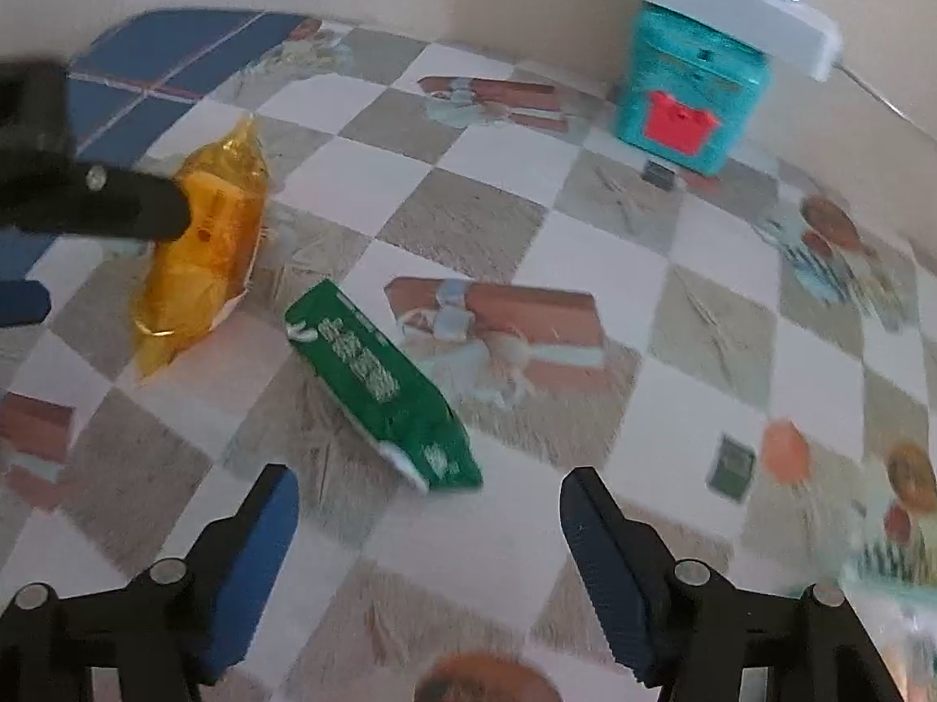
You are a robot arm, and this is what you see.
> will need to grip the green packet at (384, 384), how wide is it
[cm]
2.5cm
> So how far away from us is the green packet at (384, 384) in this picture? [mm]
145mm
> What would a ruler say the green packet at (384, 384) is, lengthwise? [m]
0.092m
